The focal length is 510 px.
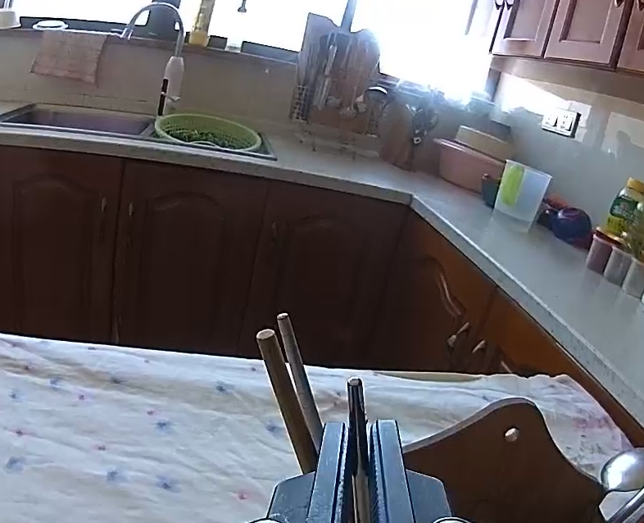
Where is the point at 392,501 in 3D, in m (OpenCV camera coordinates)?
(0.012, 0.043, 0.083)

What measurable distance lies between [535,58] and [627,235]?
1.860ft

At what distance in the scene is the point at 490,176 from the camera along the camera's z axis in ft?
4.864

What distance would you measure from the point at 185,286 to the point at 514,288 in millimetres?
801

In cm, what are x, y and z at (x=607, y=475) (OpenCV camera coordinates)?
(14.5, 10.7, 21.1)

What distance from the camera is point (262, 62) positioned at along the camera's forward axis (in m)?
1.584

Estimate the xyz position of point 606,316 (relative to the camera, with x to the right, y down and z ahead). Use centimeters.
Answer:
(48.1, 8.5, 75.8)

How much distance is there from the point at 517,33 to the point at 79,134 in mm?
1252

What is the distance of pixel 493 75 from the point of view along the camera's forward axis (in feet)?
6.261

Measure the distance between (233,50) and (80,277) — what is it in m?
0.882

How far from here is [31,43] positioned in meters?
1.392

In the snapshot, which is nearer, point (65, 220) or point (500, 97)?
point (65, 220)

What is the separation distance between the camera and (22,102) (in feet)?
4.652

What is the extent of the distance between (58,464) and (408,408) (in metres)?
0.323

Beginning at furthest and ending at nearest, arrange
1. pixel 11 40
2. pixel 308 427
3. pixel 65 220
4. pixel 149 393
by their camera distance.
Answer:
pixel 11 40, pixel 65 220, pixel 149 393, pixel 308 427

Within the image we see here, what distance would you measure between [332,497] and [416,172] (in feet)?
5.263

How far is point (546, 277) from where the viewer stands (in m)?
0.875

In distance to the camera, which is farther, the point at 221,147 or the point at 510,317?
the point at 221,147

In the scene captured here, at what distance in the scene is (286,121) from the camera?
5.343ft

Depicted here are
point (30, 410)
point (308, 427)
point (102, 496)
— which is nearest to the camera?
point (308, 427)

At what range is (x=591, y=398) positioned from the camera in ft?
1.868

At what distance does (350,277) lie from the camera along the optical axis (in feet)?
4.341

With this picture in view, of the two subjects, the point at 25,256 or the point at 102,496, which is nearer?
the point at 102,496
